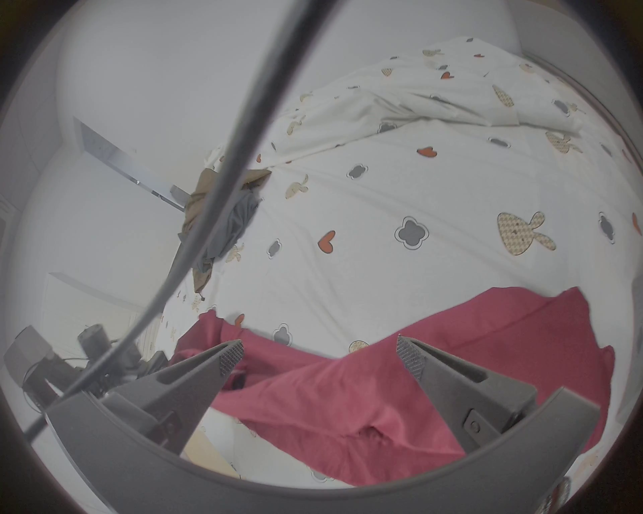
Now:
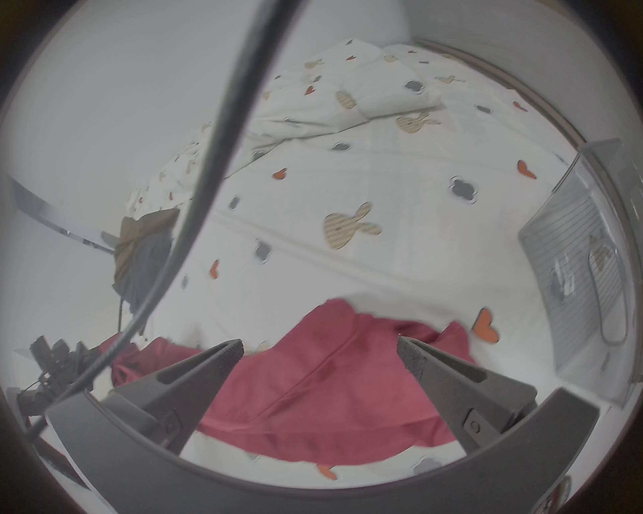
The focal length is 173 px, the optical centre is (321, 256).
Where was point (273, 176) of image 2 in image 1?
[418, 152]
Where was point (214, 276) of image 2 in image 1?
[326, 250]
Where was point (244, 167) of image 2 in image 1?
[370, 137]
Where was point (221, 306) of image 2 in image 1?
[335, 291]
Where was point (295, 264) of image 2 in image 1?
[464, 261]
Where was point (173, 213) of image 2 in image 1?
[263, 174]
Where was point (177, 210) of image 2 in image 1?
[268, 171]
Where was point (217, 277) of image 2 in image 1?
[331, 252]
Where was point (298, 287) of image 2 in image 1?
[467, 290]
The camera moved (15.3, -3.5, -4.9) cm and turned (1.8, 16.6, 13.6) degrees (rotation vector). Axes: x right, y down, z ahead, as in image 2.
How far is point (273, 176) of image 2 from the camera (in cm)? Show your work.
Same point in image 1: (418, 152)
Lens distortion: too large to triangulate
Depth by eye ≈ 35.7 cm
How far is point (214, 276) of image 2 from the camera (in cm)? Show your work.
Same point in image 1: (326, 250)
Lens distortion: too large to triangulate
Depth by eye ≈ 33.6 cm
